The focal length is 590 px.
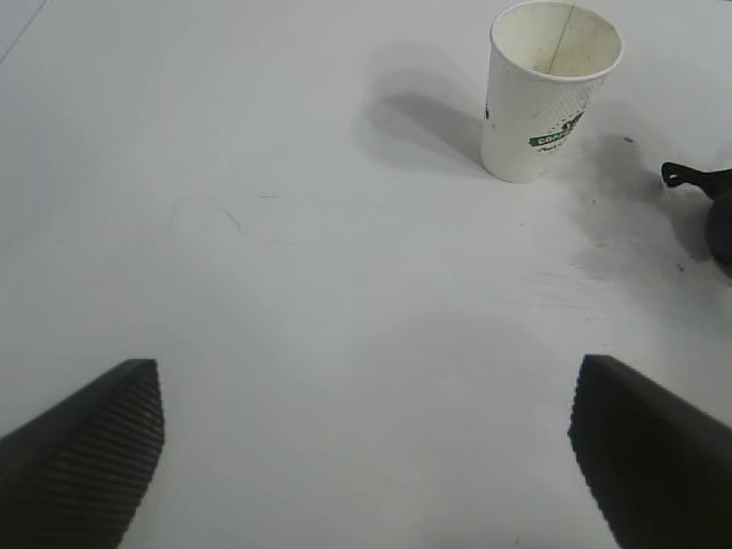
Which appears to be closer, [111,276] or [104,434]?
[104,434]

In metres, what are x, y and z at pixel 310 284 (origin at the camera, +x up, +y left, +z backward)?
(-0.017, 0.043, -0.409)

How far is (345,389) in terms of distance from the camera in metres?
0.37

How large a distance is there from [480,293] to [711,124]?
0.28m

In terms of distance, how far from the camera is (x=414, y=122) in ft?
1.65

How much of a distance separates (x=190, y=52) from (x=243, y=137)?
0.390 feet

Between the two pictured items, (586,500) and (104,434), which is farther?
(586,500)

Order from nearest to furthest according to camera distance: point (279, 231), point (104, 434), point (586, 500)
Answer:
1. point (104, 434)
2. point (586, 500)
3. point (279, 231)

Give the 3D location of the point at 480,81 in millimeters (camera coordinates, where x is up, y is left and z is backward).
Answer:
(160, -97, -534)

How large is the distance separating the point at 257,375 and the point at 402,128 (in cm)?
24.2

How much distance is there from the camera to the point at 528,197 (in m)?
0.46

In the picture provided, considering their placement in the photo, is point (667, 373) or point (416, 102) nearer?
point (667, 373)

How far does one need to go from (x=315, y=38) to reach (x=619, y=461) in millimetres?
520

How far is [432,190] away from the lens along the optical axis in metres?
0.46

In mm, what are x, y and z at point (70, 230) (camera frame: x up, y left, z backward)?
(21, 216, -425)

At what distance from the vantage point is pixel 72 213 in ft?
1.42

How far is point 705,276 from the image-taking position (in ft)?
1.40

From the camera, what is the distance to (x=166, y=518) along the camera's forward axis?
322mm

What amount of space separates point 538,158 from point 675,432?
1.225 feet

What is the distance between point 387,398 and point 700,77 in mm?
431

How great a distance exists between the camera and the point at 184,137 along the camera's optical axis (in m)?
0.48

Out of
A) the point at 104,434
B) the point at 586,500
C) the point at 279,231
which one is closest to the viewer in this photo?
the point at 104,434

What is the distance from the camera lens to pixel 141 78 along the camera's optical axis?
1.687 ft
